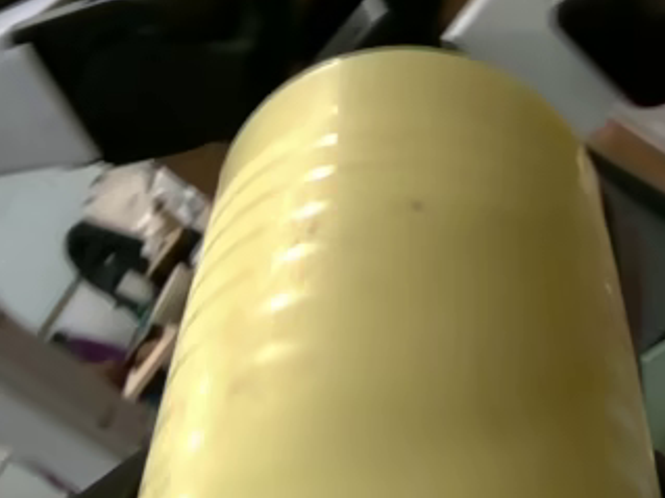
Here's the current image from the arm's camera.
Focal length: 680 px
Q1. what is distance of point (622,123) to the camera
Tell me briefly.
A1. Somewhere near 52.6 cm.

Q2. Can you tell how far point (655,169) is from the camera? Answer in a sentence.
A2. That's 46.2 cm.

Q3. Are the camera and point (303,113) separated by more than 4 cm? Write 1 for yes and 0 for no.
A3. 1

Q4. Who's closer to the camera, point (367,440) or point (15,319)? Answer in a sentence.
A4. Point (367,440) sits closer.

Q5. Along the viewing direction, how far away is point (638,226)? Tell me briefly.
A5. Approximately 44.2 cm.

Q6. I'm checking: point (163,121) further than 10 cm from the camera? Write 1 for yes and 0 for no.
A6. 1

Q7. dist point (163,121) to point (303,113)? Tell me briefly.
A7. Just about 16.6 cm.

